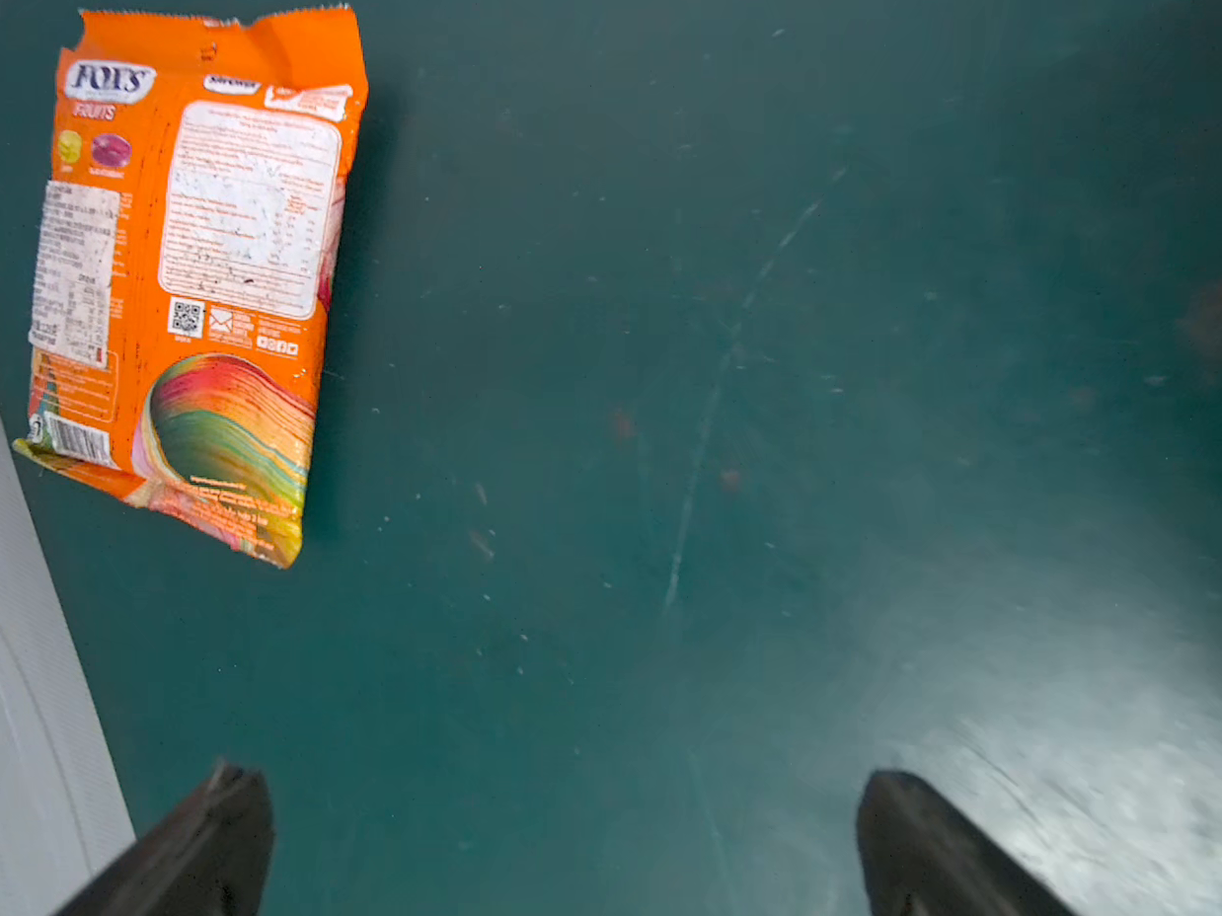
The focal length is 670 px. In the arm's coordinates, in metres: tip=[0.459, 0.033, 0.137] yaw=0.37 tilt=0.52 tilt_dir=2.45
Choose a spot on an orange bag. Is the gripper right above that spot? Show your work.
Orange bag: at (209, 114)
Spot straight below the gripper: (667, 597)
Offset right in the image ~ -0.154 m
Offset up in the image ~ 0.152 m
Image right, in the arm's axes = (cos(yaw), sin(yaw)) = (cos(0.37), sin(0.37)) = (0.932, 0.362)
Image up, in the arm's axes = (-sin(yaw), cos(yaw)) = (-0.362, 0.932)
Move = offset right * image right + offset up * image up = -0.154 * (0.932, 0.362) + 0.152 * (-0.362, 0.932) = (-0.199, 0.086) m
Target = tip + move = (0.459, 0.033) + (-0.199, 0.086) = (0.260, 0.119) m
Length of the move = sqrt((-0.199)**2 + 0.086**2) = 0.217 m
Lined up (within 0.02 m)? 0.217 >= 0.02, so no
